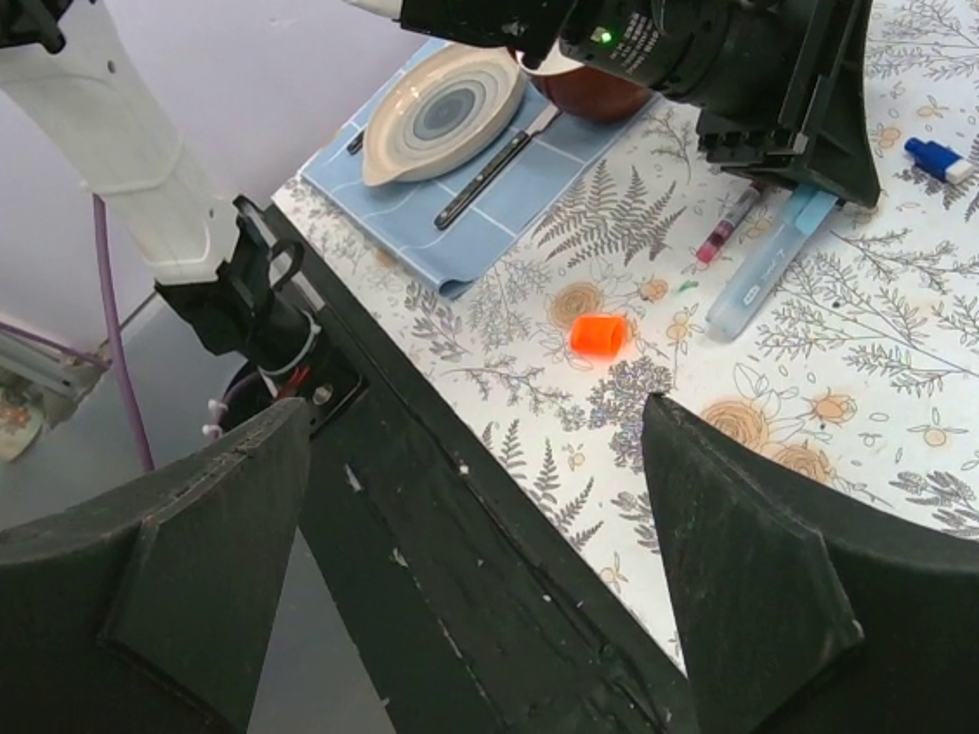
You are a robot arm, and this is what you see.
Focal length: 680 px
After exchanging the two side halves of this picture, would the left half contain the light blue pen at 808,205? -> Yes
Were the bright orange cap at 599,335 swapped with the light blue pen at 808,205, would the bright orange cap at 599,335 move toward the left side of the frame? -> No
If you removed whichever of the bright orange cap at 599,335 or the red pen at 750,196 is further right in the image, which would remain? -> The bright orange cap
